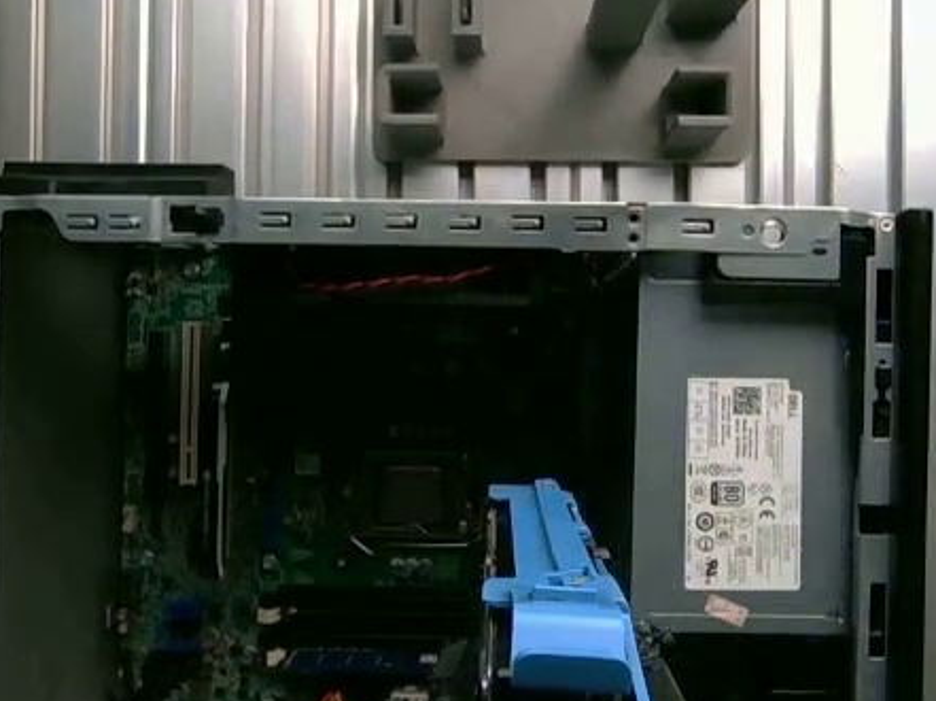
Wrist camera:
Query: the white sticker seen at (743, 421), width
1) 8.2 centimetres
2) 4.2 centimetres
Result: 2)
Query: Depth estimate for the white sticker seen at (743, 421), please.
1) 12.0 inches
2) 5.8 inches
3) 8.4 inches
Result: 1)
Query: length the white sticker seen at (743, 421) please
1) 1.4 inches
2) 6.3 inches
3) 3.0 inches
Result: 3)
